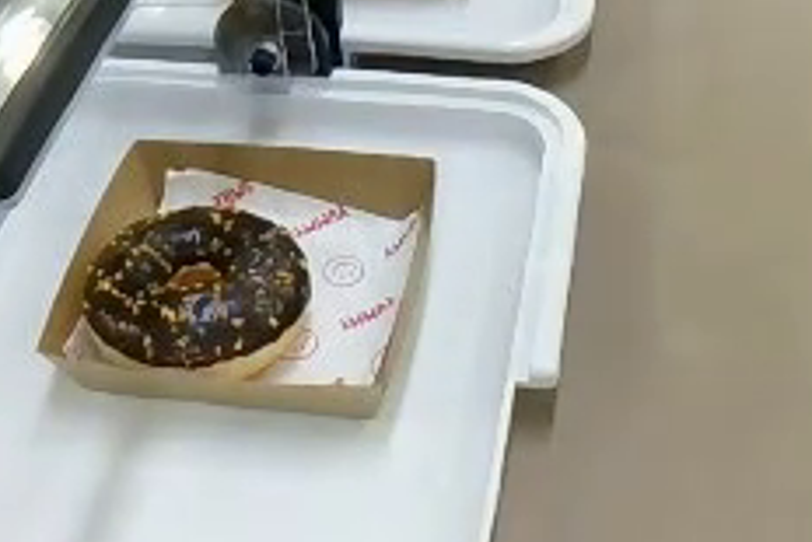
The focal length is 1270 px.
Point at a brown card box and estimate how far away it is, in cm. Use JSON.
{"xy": [372, 183], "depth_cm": 56.1}
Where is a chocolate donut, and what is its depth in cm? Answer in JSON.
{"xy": [201, 288], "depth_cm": 51.1}
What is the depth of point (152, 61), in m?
0.638
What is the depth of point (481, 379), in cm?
50.0
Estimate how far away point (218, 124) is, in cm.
59.9
